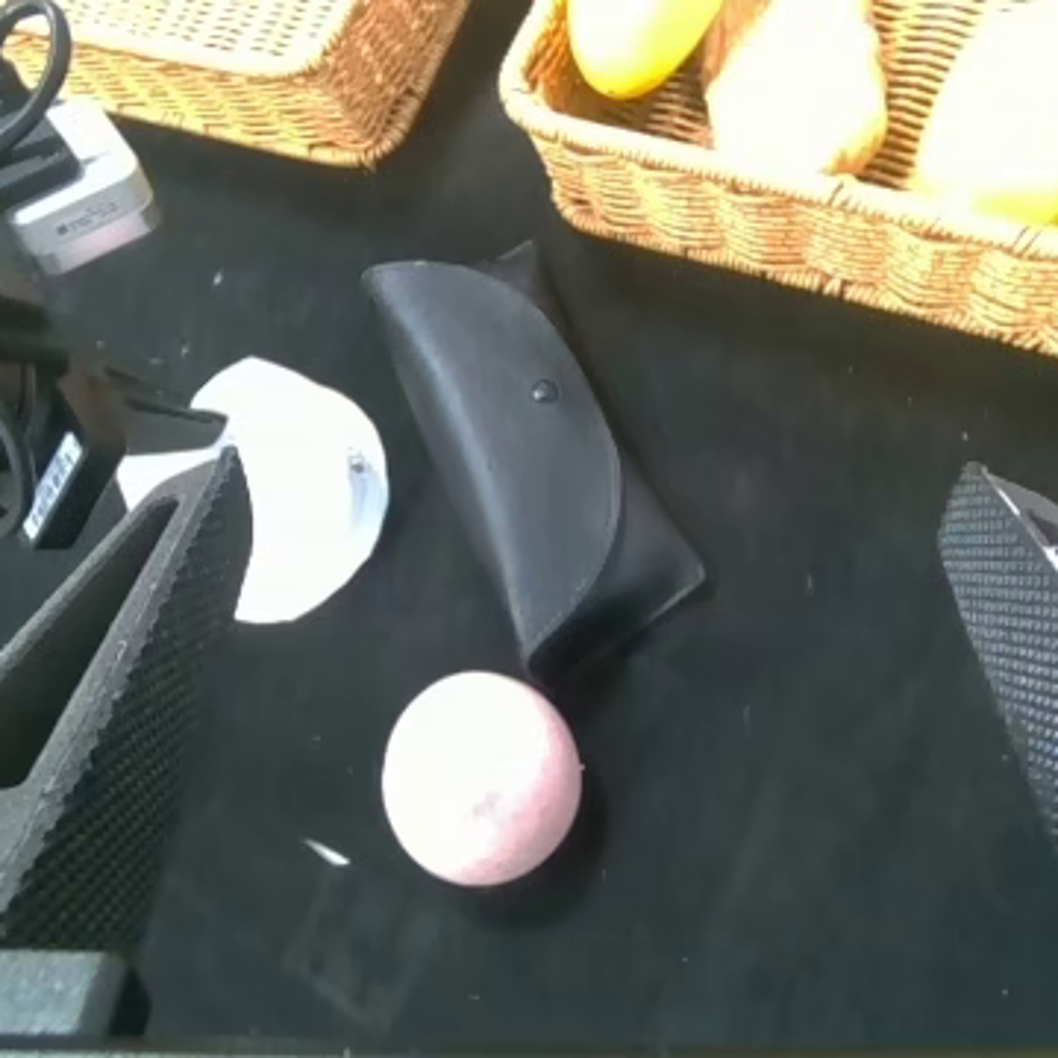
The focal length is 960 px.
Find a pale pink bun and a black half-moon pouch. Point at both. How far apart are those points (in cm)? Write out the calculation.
Pale pink bun: at (483, 777), depth ≈ 30.5 cm
Black half-moon pouch: at (518, 442), depth ≈ 34.0 cm
Offset in the image plane ≈ 11.1 cm
Depth offset = 34.0 − 30.5 = 3.5 cm
Straight-line distance = √(offset in the image plane² + depth offset²) = √(11.1² + 3.5²) = 11.6 cm
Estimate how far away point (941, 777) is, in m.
0.30
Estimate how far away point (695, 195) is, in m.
0.33
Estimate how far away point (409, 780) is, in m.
0.31
